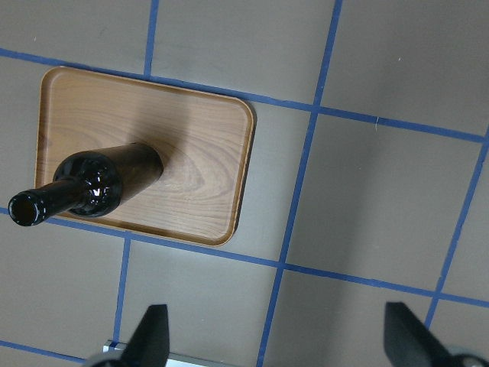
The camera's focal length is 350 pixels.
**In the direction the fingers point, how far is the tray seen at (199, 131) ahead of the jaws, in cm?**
36.0

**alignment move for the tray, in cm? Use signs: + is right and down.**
(-8.0, -9.6)

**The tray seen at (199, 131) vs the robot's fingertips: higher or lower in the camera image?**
higher

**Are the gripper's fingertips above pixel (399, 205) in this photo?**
no

